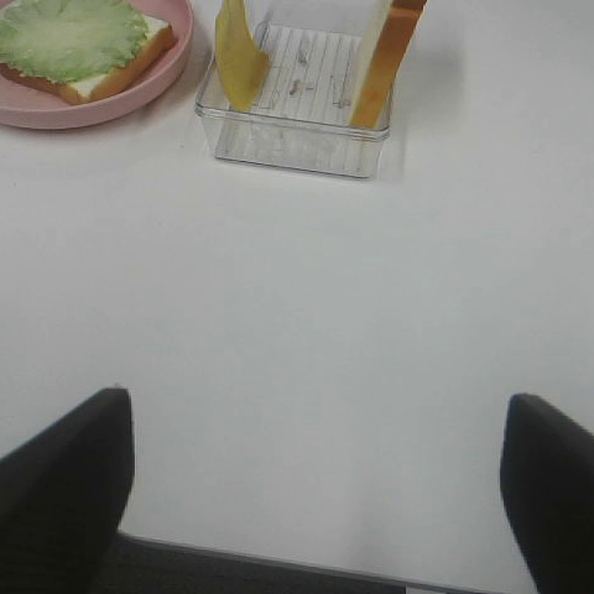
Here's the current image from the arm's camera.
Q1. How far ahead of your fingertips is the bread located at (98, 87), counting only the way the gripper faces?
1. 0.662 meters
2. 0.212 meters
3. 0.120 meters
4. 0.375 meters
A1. 4

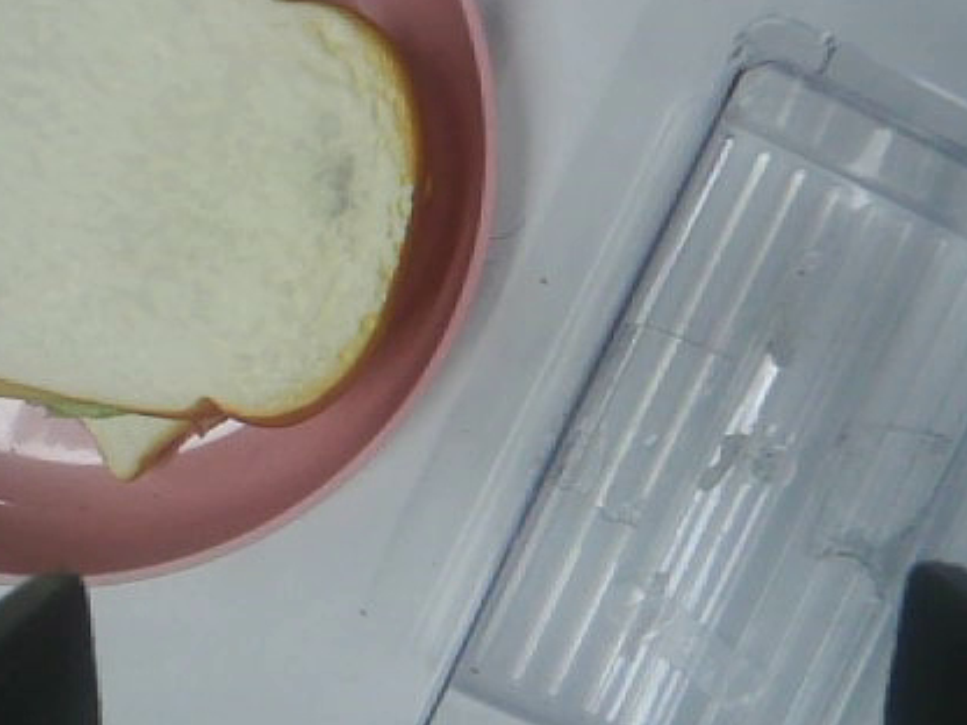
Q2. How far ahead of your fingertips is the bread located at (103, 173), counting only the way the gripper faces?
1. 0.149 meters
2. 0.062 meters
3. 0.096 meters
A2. 1

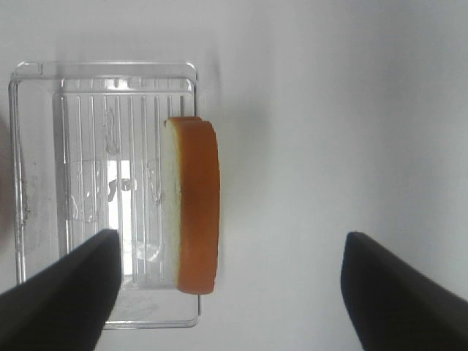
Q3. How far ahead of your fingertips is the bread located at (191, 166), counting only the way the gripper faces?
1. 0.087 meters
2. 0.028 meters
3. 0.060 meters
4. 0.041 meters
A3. 3

